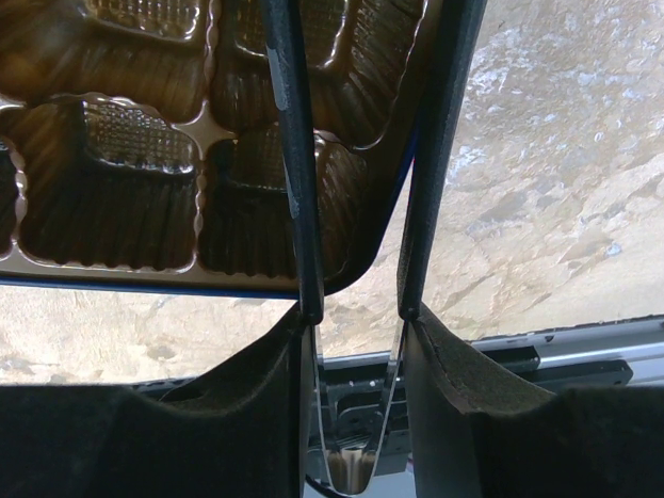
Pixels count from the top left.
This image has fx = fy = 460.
1. How far from the camera would you say pixel x=73, y=231 is? Reply in plain English.
It's 132 millimetres away.
2. Tell me the distance between the camera and pixel x=11, y=302. Reply in plain English.
Maybe 207 millimetres.
3. depth of pixel x=126, y=45
Reply in plain English.
I'd say 133 millimetres.
4. Tell me how far into the scene pixel x=191, y=307 sits, measured from the camera. Reply in plain English.
Approximately 223 millimetres.
5. How far is pixel x=524, y=328 from me, looking through this camera? Reply in plain English.
269 millimetres.
6. Work out how far pixel x=73, y=231 is from pixel x=126, y=45. Reply in plain English.
Around 54 millimetres.
7. closer to camera: pixel x=106, y=221 or pixel x=180, y=419? Reply in plain English.
Pretty sure it's pixel x=180, y=419.
8. Estimate the real-world distance between pixel x=106, y=221 and pixel x=11, y=302. Reply in plain English.
Roughly 104 millimetres.
